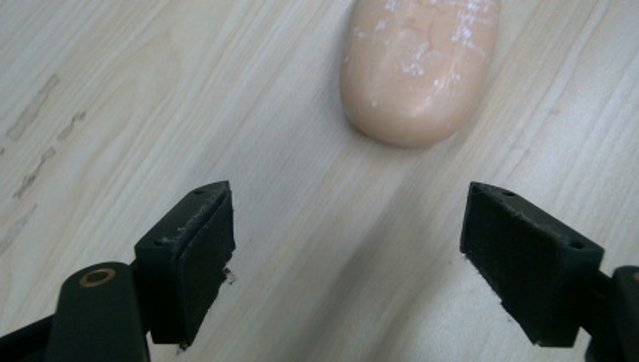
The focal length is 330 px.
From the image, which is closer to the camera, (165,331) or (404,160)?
(165,331)

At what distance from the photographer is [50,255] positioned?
15.3cm

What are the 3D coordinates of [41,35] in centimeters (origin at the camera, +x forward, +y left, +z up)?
(17.3, 14.9, 7.8)

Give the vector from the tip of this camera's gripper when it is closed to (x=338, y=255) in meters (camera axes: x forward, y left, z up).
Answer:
(0.026, 0.002, -0.024)

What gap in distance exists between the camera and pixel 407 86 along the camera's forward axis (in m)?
0.121

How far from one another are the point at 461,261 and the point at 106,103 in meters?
0.182

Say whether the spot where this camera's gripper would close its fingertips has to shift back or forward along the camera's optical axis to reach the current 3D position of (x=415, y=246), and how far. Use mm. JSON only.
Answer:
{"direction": "forward", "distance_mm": 23}

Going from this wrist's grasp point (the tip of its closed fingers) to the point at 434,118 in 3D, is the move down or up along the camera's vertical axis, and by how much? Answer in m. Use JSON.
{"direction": "up", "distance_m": 0.031}

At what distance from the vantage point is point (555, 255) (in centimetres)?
6.4

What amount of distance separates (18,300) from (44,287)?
13 millimetres

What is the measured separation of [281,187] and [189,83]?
0.070 meters

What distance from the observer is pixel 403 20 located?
0.408ft

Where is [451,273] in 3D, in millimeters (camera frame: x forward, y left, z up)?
(133, -54, -38)

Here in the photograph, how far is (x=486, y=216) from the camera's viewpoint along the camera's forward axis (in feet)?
0.279

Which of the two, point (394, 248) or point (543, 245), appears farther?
point (394, 248)

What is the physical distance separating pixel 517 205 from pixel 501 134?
0.242 ft

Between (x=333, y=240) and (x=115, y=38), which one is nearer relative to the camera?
(x=333, y=240)

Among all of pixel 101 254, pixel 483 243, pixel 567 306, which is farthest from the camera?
pixel 101 254

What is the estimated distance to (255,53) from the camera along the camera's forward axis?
0.159 m

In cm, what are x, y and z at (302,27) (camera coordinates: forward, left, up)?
(15.8, 0.9, 7.4)

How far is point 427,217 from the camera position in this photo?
0.452ft

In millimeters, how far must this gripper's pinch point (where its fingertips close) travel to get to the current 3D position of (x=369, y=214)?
30

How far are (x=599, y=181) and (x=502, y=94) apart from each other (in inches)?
2.06

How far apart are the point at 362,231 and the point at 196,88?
0.342 feet

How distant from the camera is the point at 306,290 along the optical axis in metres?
0.138

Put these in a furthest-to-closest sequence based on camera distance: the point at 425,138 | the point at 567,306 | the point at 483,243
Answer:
the point at 425,138
the point at 483,243
the point at 567,306

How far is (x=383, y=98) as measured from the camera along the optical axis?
0.403ft
